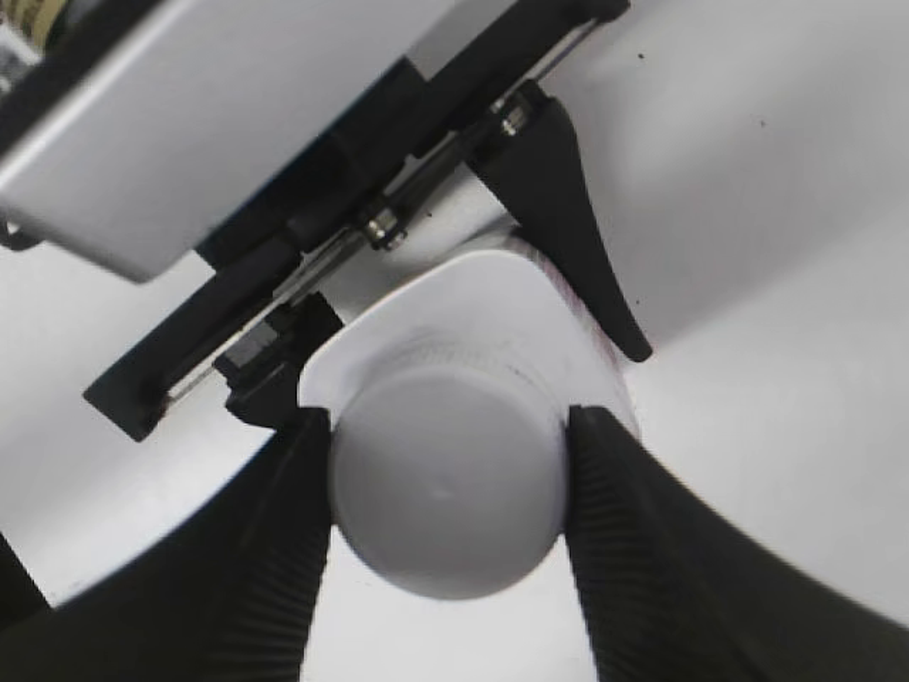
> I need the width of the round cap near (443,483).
roughly 3.5 centimeters
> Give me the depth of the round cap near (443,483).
It's about 10.3 centimeters away.
